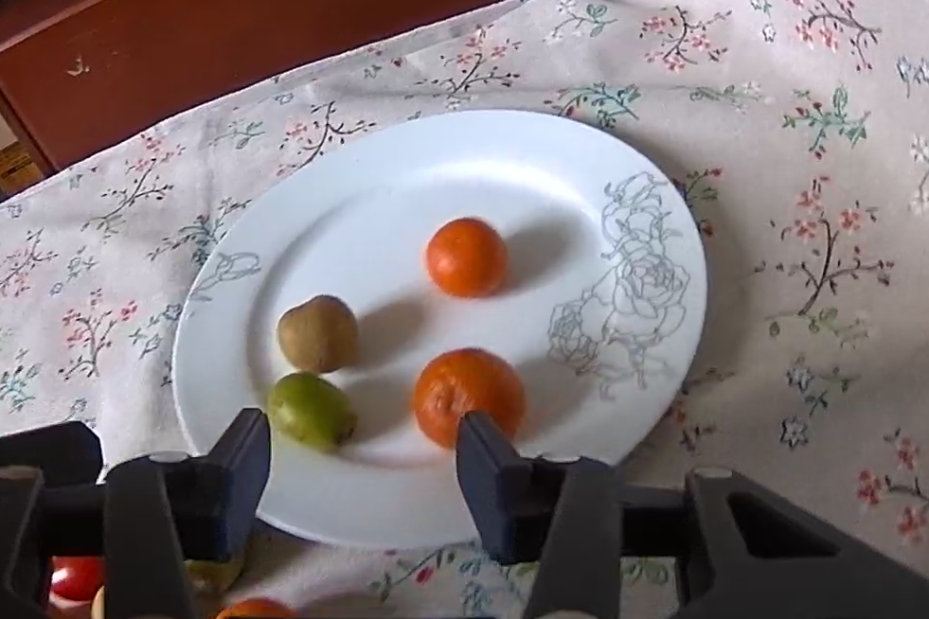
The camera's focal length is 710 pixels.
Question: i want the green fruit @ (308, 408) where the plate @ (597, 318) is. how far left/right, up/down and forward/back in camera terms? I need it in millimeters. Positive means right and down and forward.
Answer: (99, -28, 9)

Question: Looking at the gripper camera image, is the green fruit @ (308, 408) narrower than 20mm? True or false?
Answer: false

